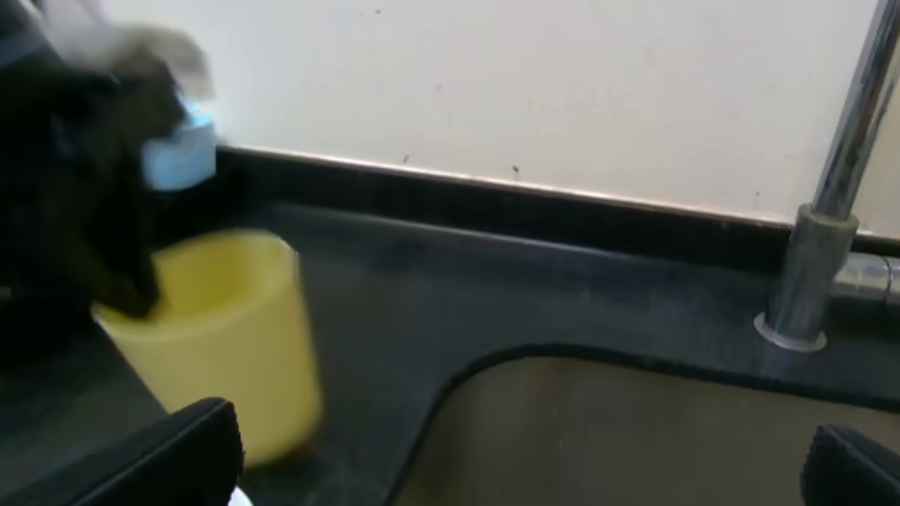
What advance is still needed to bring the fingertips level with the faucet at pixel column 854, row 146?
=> 28.0 centimetres
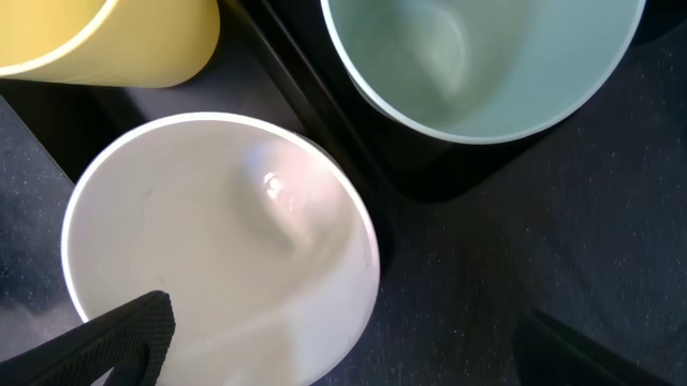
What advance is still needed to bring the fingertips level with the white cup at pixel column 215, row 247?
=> 4.9 centimetres
